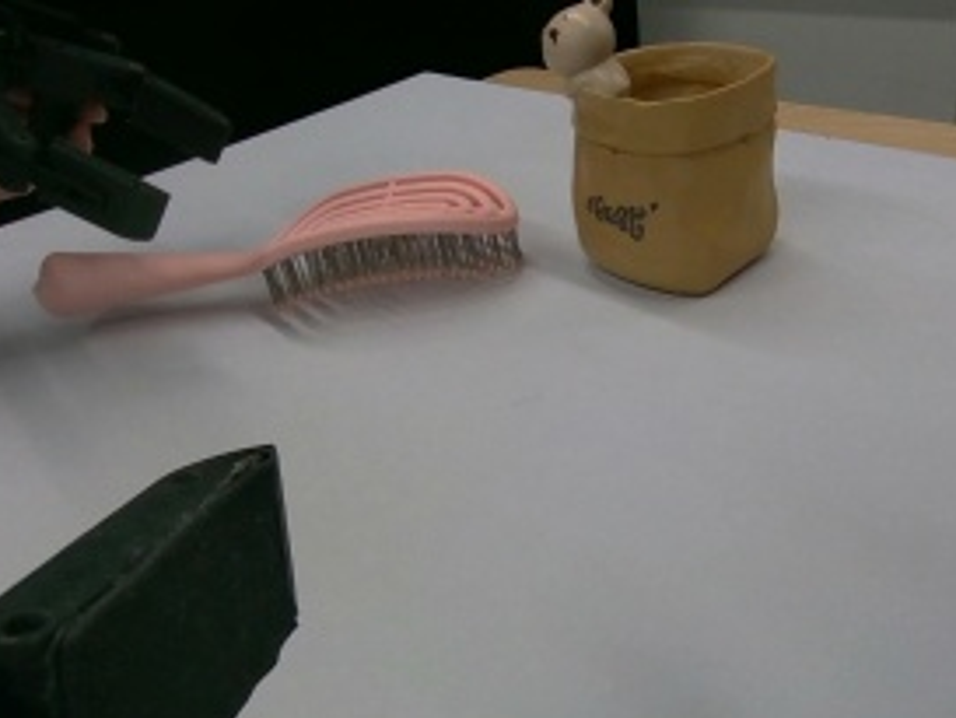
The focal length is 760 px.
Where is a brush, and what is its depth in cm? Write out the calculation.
Pixel: (418, 225)
Opposite edges: (38, 286), (516, 214)
Size in pixels = √((516 − 38)² + (286 − 214)²) = 483 px
Actual size ≈ 21.9 cm
Distance = focal length × actual size ÷ size in pixels = 760 × 21.9 ÷ 483 = 34.5 cm
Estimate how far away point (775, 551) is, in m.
0.198
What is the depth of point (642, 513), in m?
0.216
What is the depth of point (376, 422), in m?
0.271
